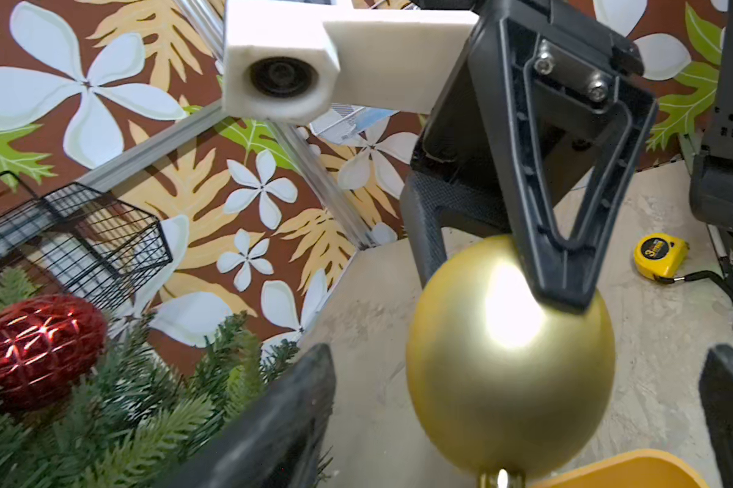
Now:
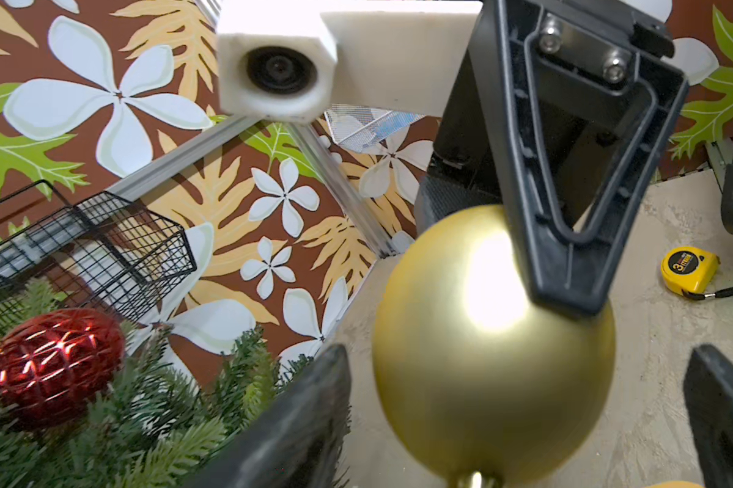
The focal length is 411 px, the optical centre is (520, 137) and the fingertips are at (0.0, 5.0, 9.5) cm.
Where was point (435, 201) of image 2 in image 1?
[423, 196]
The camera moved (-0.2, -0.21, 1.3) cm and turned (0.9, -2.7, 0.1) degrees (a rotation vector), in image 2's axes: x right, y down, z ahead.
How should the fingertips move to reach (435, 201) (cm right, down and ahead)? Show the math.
Match in image 1: (423, 196)
Lens distortion: small
Without the rotation = (423, 196) rotated by (-0.9, 2.7, -0.1) degrees = (443, 202)
Disparity in x = 443 - 435 = 8 px, too small to triangulate
Estimated depth ~ 15.3 cm
Right of the camera ~ -3.1 cm
Down from the camera ~ 2.2 cm
Offset = (right, down, depth) - fingertips = (-3.1, 2.2, 15.3) - (0.0, 5.0, 9.5) = (-3.1, -2.8, 5.8) cm
Would the fingertips close on that exact spot? no
